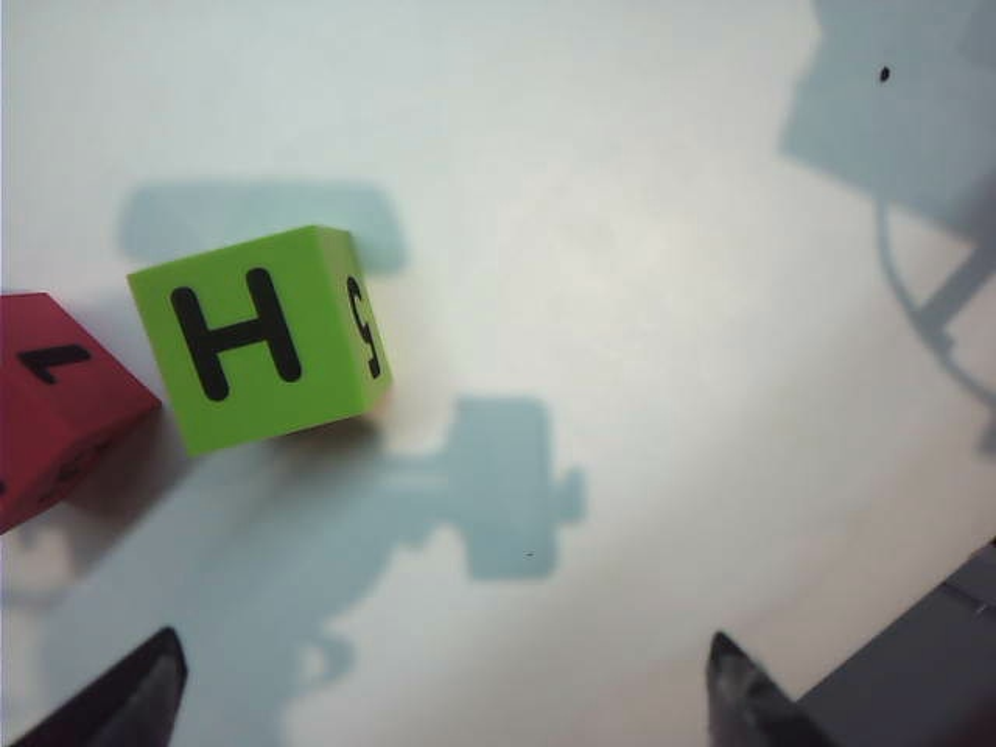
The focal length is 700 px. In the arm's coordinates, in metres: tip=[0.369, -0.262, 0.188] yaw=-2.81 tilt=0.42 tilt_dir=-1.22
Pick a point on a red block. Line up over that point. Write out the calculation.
Red block: at (70, 400)
Going straight down, the gripper lands at: (487, 447)
Error right in the image ≈ -0.115 m
Error up in the image ≈ 0.019 m
Image right, in the arm's axes = (cos(yaw), sin(yaw)) = (cos(-2.81), sin(-2.81)) = (-0.946, -0.326)
Image up, in the arm's axes = (-sin(yaw), cos(yaw)) = (0.326, -0.946)
Move = error right × image right + error up × image up = -0.115 × (-0.946, -0.326) + 0.019 × (0.326, -0.946) = (0.115, 0.020) m
Target = tip + move = (0.369, -0.262) + (0.115, 0.020) = (0.484, -0.242) m
Length of the move = √(0.115² + 0.020²) = 0.117 m
Already lined up (within 0.02 m)? 0.117 ≥ 0.02, so no
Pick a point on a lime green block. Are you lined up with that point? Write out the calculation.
Lime green block: at (260, 327)
Going straight down, the gripper lands at: (487, 447)
Error right in the image ≈ -0.058 m
Error up in the image ≈ 0.041 m
Image right, in the arm's axes = (cos(yaw), sin(yaw)) = (cos(-2.81), sin(-2.81)) = (-0.946, -0.326)
Image up, in the arm's axes = (-sin(yaw), cos(yaw)) = (0.326, -0.946)
Move = error right × image right + error up × image up = -0.058 × (-0.946, -0.326) + 0.041 × (0.326, -0.946) = (0.068, -0.020) m
Target = tip + move = (0.369, -0.262) + (0.068, -0.020) = (0.437, -0.282) m
Length of the move = √(0.068² + (-0.020)²) = 0.071 m
Lined up (within 0.02 m)? 0.071 ≥ 0.02, so no
